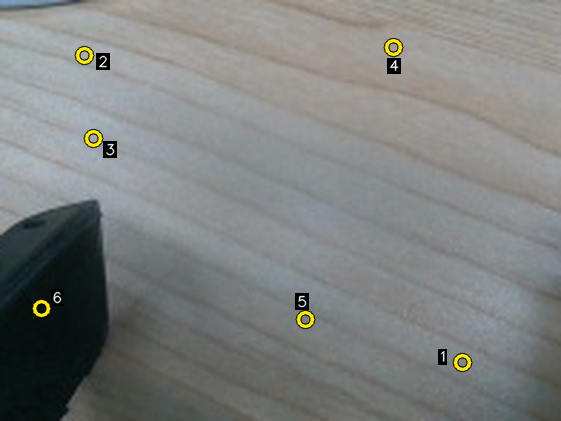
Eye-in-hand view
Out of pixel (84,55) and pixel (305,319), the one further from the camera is pixel (84,55).
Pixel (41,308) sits 7.6 cm from the camera.
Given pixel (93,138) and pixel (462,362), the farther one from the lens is pixel (93,138).
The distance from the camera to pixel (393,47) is 13.8 cm.
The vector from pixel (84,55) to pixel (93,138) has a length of 2.2 cm.
